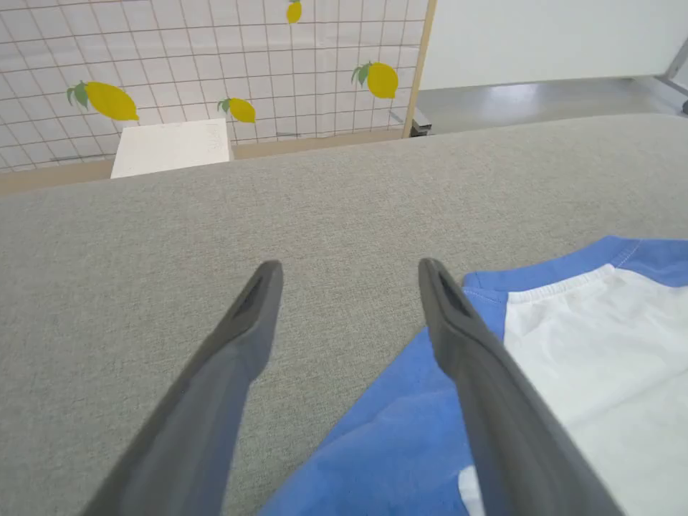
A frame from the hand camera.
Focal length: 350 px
Work out whether point (557, 51) or the lemon-print grid panel located at (168, 57) is the more distant one. point (557, 51)
How far is the white box located at (173, 147) from where the picture was taken? ~703 millimetres
Point (236, 183) farther than point (39, 259) by? ~67 millimetres
Please identify which of point (308, 307) and point (121, 20) is nearest the camera. point (308, 307)
Say whether point (416, 195) is located less than 200 millimetres from the camera that shot this. no
For this image, determine the depth of point (686, 258). ~272 millimetres
Work out how far the lemon-print grid panel located at (168, 57) is from the white box located at (173, 147). ~169 millimetres
